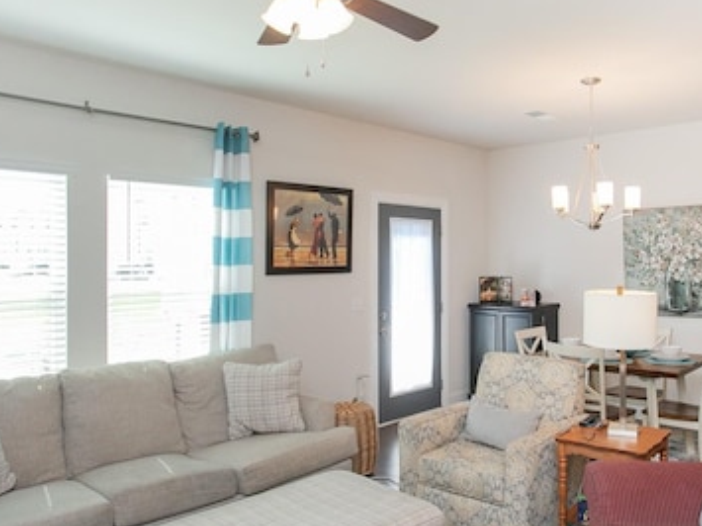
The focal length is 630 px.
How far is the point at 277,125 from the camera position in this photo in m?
4.84

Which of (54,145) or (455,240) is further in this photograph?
(455,240)

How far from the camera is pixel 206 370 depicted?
3978 millimetres

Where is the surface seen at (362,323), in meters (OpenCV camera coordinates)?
(0.13, 0.51, 5.42)

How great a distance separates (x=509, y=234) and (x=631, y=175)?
4.87ft

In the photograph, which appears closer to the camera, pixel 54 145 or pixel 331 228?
pixel 54 145

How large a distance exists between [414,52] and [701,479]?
2.58 m

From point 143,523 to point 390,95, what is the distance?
9.93ft

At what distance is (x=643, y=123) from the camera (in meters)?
5.08

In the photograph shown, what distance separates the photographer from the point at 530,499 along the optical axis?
290cm

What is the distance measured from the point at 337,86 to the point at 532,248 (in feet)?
9.77

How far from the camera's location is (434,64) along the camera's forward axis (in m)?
3.69

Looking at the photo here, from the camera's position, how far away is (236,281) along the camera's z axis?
4.44 meters

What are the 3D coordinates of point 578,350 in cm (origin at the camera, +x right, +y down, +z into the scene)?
(161, 62, 425)

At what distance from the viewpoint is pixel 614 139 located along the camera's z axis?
5518mm

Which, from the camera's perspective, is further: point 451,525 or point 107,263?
point 107,263

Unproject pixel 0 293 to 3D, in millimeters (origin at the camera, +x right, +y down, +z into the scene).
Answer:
(-1859, 161, 3722)

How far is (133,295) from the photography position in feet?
13.7

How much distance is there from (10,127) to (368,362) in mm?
3095

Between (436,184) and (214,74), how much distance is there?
2594 millimetres

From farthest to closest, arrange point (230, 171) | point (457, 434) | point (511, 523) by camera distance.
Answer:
point (230, 171) > point (457, 434) > point (511, 523)

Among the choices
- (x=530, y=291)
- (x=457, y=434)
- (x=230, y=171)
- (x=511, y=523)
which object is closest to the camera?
(x=511, y=523)

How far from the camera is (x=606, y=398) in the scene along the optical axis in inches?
164
